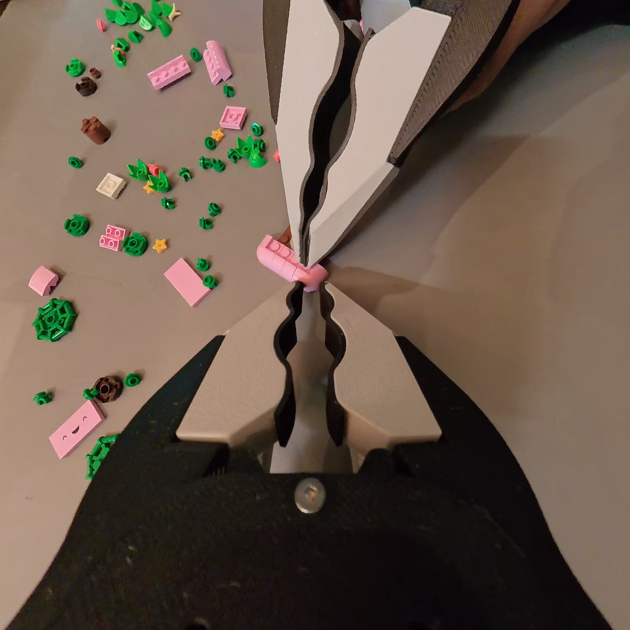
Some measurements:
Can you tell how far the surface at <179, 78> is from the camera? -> 0.215m
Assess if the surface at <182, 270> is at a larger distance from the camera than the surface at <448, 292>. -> yep
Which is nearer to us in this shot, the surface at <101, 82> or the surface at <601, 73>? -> the surface at <601, 73>
